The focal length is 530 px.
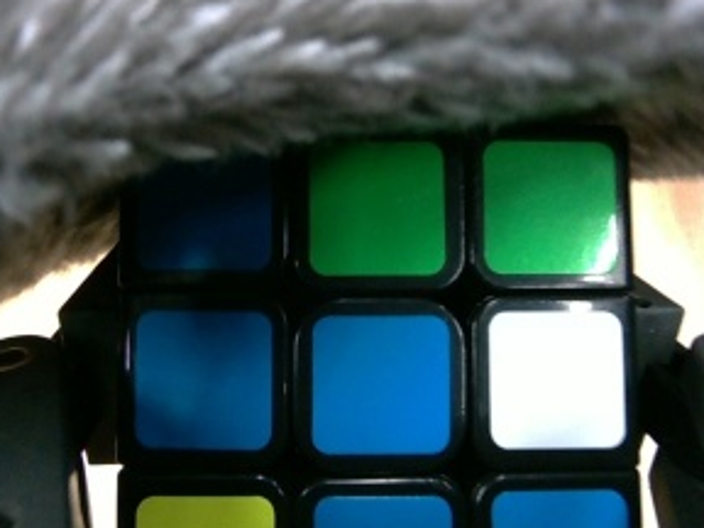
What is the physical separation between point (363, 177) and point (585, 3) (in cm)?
3.3

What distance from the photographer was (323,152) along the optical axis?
68 mm

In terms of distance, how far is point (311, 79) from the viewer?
0.208ft

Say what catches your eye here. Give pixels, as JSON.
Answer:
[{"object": "grey fluffy cloth", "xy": [155, 94]}]

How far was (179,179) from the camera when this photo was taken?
0.221ft

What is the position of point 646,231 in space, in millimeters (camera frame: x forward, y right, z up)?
(214, 113, 13)

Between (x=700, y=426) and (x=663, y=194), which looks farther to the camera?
(x=663, y=194)

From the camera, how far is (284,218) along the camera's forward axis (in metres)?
0.069

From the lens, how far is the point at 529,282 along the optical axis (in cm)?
7.1

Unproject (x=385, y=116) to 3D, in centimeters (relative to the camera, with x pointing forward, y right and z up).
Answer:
(7.1, 0.4, 2.0)

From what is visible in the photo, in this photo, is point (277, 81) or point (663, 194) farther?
point (663, 194)

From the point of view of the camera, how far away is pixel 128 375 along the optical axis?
0.067 metres

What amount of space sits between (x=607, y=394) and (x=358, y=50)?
0.054m

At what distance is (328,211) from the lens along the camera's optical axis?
0.227ft

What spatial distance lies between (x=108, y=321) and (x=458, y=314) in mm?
48

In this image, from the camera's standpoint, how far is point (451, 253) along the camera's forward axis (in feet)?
0.231
